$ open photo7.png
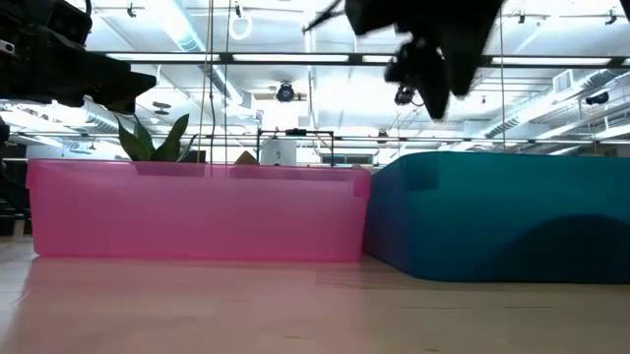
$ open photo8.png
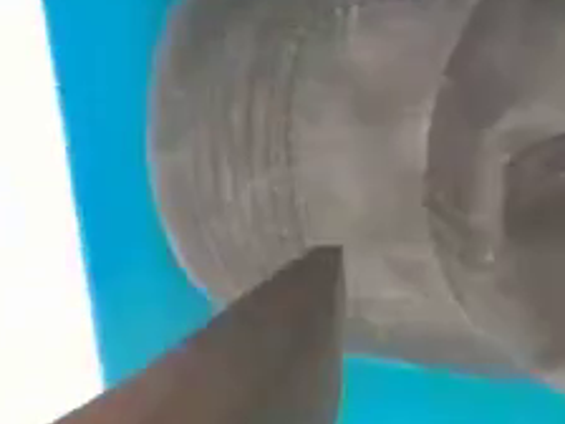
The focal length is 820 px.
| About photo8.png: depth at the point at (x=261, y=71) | 198 millimeters |
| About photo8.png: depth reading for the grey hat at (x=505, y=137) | 183 millimeters |
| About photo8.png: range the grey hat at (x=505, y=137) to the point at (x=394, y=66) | 31 millimeters |
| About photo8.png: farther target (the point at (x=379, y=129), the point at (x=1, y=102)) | The point at (x=1, y=102) |
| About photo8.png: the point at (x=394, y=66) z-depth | 188 millimeters |
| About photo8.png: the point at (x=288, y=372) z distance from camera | 77 millimeters |
